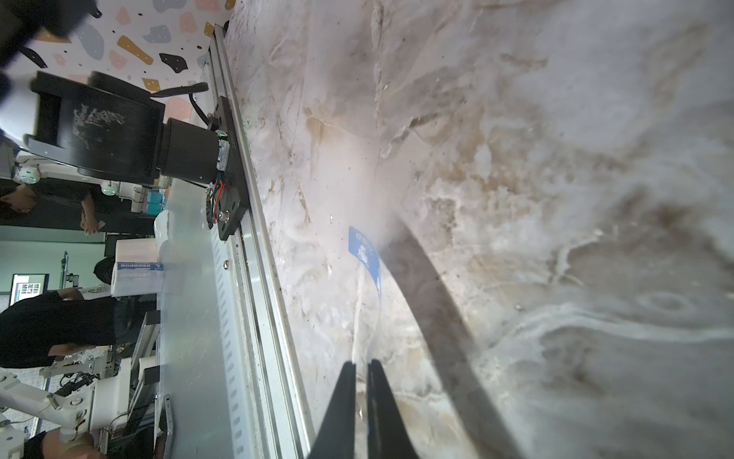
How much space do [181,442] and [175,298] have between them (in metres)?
0.220

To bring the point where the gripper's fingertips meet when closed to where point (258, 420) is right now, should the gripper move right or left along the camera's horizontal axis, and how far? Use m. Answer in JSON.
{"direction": "left", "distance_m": 0.084}

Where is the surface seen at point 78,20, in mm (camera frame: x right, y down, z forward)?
(-457, -312, 414)

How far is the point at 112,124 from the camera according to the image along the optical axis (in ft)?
0.758

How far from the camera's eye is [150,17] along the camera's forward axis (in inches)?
17.37

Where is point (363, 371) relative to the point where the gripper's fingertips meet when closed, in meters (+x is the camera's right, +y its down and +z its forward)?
(0.000, 0.021, 0.043)

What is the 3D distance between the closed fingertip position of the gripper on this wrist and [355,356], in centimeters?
5.1

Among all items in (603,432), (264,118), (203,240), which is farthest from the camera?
(203,240)

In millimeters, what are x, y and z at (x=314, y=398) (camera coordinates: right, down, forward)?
(-30, 102, 166)

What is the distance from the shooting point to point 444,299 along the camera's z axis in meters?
0.109

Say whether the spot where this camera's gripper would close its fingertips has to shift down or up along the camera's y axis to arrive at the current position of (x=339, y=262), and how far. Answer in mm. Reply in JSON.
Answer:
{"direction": "up", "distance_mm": 30}

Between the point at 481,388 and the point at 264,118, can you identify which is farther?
the point at 264,118

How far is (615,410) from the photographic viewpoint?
71 mm

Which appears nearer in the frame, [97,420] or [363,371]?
[363,371]

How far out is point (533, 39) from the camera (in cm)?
9.5

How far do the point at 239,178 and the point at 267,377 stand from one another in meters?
0.190

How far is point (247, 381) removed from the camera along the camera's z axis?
0.755 feet

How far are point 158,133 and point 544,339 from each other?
344 mm

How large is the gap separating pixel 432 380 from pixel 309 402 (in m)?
0.098

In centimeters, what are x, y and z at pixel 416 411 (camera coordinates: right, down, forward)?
(2.4, 7.5, 11.3)

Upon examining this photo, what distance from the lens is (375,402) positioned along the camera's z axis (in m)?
0.072

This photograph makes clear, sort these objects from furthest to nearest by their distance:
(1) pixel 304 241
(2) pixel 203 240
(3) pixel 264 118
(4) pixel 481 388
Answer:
(2) pixel 203 240
(3) pixel 264 118
(1) pixel 304 241
(4) pixel 481 388

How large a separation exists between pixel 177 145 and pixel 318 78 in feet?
0.601

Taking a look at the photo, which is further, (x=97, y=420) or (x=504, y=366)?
(x=97, y=420)

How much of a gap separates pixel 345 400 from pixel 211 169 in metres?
0.311

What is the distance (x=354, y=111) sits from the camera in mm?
165

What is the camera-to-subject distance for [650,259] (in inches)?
2.72
